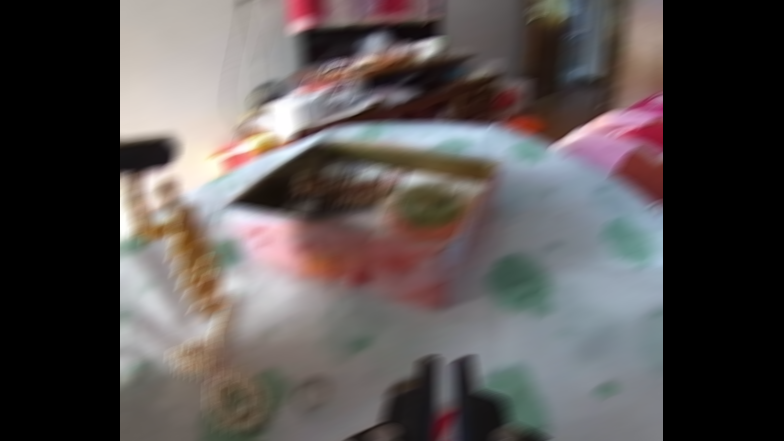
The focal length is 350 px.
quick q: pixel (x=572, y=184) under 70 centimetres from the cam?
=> Yes.
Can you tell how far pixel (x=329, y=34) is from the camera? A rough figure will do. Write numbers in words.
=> One hundred forty-six centimetres.
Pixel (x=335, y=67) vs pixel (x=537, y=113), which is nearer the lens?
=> Pixel (x=335, y=67).
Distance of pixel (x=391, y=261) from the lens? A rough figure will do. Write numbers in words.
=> Twenty-one centimetres.
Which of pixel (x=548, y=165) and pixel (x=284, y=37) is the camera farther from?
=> Pixel (x=284, y=37).
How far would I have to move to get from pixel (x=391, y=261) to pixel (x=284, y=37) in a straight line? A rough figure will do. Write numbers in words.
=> One hundred fifty-nine centimetres.
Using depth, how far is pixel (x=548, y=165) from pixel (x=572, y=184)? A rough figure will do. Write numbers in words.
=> Five centimetres.
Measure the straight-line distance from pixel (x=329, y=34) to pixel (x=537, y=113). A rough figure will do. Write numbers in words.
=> Two hundred one centimetres.
